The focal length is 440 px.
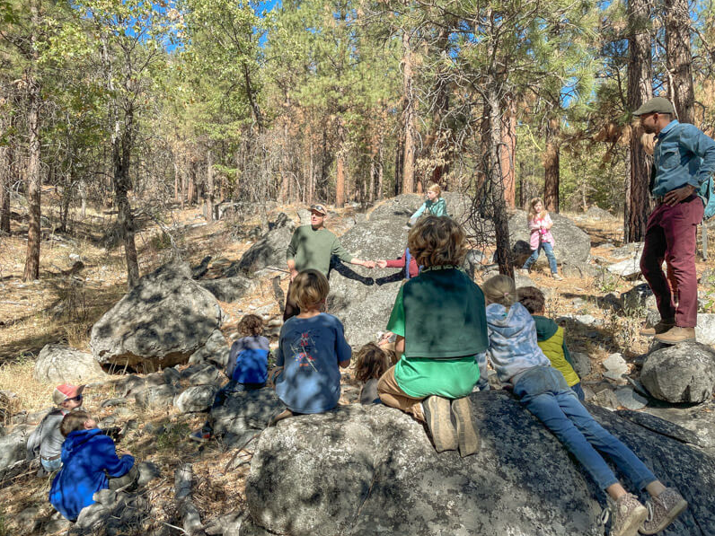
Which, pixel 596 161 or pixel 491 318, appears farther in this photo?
pixel 596 161

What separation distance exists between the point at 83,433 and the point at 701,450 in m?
4.89

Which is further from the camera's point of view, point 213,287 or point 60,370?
point 213,287

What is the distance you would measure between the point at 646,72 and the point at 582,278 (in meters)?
4.39

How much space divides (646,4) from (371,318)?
6.41 meters

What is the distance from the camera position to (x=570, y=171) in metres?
37.6

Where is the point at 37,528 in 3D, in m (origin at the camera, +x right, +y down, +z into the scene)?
(-2.62, 2.13, 3.57)

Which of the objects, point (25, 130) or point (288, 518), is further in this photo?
point (25, 130)

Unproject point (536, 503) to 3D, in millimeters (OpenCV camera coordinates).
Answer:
(940, 1234, 2287)

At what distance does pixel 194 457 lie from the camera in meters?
4.29

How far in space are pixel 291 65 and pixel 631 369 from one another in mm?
17767

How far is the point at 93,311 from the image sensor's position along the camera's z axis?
33.1 ft

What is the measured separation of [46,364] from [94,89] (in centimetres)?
436

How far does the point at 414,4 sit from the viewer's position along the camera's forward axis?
5.80m

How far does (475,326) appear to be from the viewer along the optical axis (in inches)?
96.4

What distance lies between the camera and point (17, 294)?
11505 mm

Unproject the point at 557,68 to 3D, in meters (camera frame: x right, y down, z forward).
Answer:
(2.57, -2.57, 5.60)

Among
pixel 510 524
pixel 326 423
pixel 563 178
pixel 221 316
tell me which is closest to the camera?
pixel 510 524

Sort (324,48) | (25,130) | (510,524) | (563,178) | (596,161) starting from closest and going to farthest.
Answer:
(510,524) < (25,130) < (324,48) < (596,161) < (563,178)

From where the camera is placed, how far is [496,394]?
9.89 feet

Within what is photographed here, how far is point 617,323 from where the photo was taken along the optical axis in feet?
20.4

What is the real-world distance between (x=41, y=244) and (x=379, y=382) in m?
18.9

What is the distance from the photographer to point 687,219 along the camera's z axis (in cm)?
382
